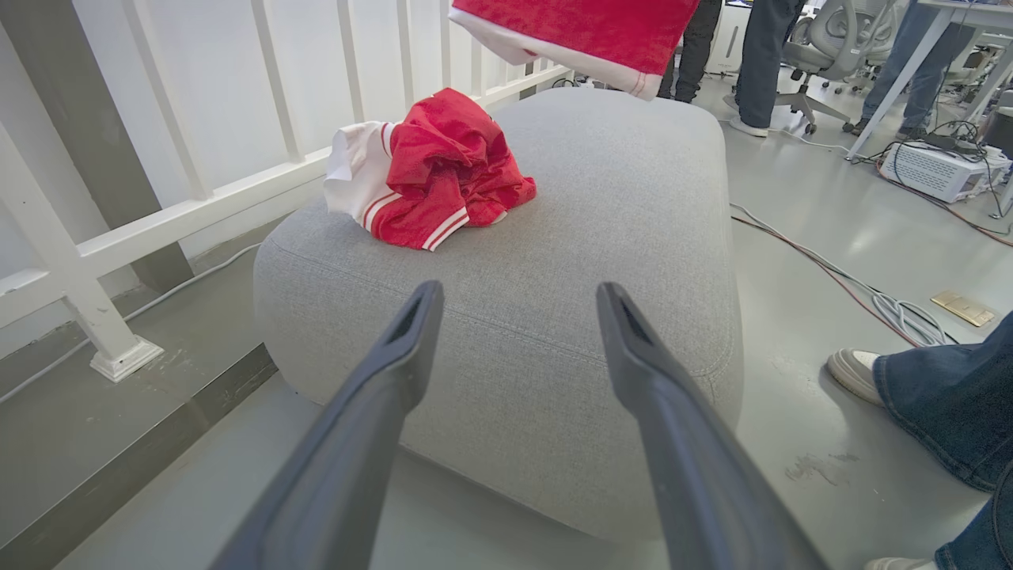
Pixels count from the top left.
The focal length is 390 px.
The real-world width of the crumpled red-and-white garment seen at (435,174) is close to 11 centimetres.
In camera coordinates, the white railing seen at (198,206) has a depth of 61 centimetres.
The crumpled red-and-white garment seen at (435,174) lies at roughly 38 centimetres from the camera.
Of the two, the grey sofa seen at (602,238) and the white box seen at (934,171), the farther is the white box.
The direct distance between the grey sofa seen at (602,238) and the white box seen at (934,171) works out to 219 centimetres.
